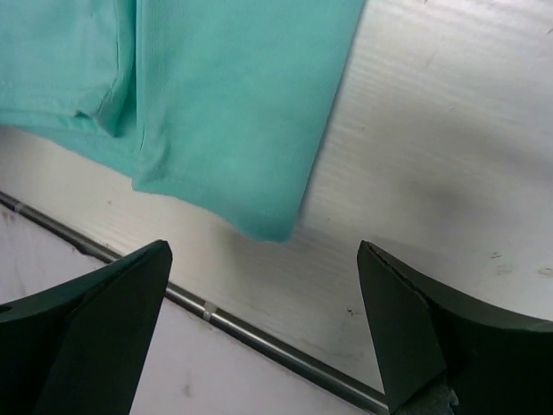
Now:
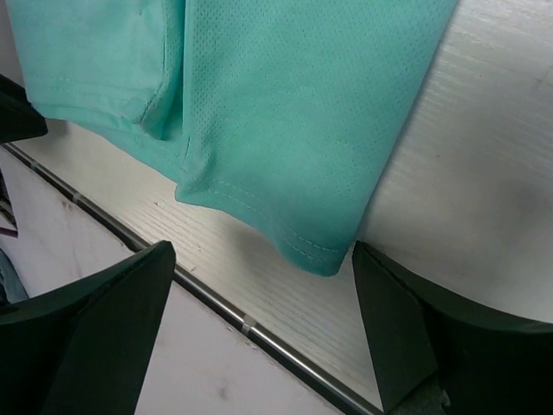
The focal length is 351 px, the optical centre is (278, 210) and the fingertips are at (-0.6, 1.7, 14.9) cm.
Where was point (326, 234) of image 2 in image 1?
[276, 204]
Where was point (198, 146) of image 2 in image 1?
[153, 137]
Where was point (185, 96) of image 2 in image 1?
[139, 91]
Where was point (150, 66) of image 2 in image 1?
[103, 64]
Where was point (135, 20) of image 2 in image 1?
[85, 22]
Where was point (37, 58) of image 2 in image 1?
out of view
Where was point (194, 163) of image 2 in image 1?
[150, 154]
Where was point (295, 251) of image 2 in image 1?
[250, 223]
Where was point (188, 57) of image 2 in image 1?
[141, 54]
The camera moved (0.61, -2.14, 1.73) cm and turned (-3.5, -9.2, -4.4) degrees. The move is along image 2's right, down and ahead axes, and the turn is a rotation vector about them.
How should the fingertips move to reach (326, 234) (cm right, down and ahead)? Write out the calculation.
Match in image 1: (276, 204)
Lens distortion: small
Corrected for the turn = (276, 204) rotated by (3.5, 9.2, 4.4) degrees = (334, 184)
Parallax in y = 184 - 234 = -50 px
Pixels from centre = 184 - 210 = -26 px
Depth = (focal length · move down - pixels from centre · move ahead) / parallax = (351 · (-2.14) - (-26) · 1.73) / (-50) = (-751.14 - (-44.98)) / (-50) = -706.16 / (-50) = 14.1 cm
Right of the camera = (x - centre x) · depth / focal length = (326 - 278) · 14.1 / 351 = 1.9 cm
Down from the camera = (y - centre y) · depth / focal length = (234 - 210) · 14.1 / 351 = 1.0 cm
From the fingertips = (right, down, depth) - fingertips = (1.9, 1.0, 14.1) - (-0.6, 1.7, 14.9) = (2.5, -0.7, -0.8) cm
Would the fingertips close on that exact spot? maybe
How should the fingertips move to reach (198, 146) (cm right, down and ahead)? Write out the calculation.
Match in image 1: (153, 137)
Lens distortion: small
Corrected for the turn = (153, 137) rotated by (3.5, 9.2, 4.4) degrees = (219, 111)
Parallax in y = 111 - 146 = -35 px
Pixels from centre = 111 - 210 = -99 px
Depth = (focal length · move down - pixels from centre · move ahead) / parallax = (351 · (-2.14) - (-99) · 1.73) / (-35) = (-751.14 - (-171.27)) / (-35) = -579.87 / (-35) = 16.6 cm
Right of the camera = (x - centre x) · depth / focal length = (198 - 278) · 16.6 / 351 = -3.8 cm
Down from the camera = (y - centre y) · depth / focal length = (146 - 210) · 16.6 / 351 = -3.0 cm
From the fingertips = (right, down, depth) - fingertips = (-3.8, -3.0, 16.6) - (-0.6, 1.7, 14.9) = (-3.2, -4.7, 1.7) cm
Would the fingertips close on that exact spot? no
